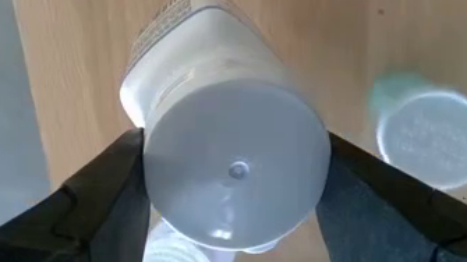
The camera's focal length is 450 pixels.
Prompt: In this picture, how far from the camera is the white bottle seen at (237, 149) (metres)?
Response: 0.09

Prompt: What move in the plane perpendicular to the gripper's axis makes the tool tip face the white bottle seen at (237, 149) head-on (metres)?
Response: left 0.00 and up 0.01

